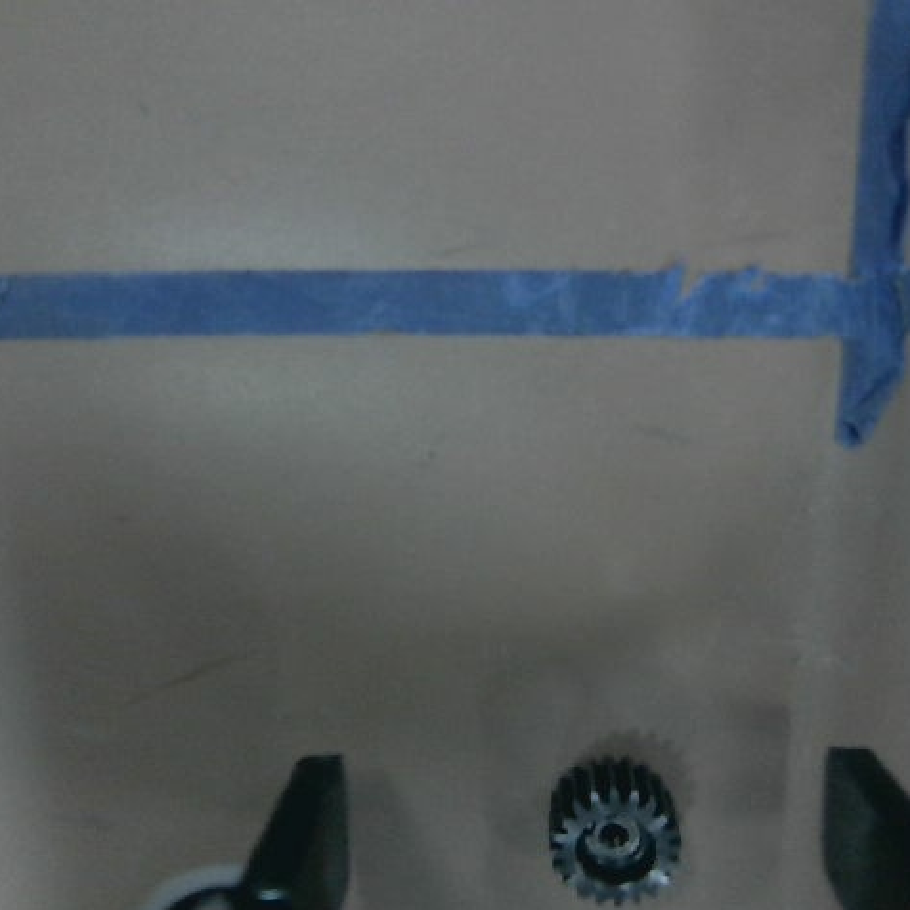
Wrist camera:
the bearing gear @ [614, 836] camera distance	0.152 m.
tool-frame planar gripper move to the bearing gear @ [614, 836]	0.005 m right and 0.006 m down.
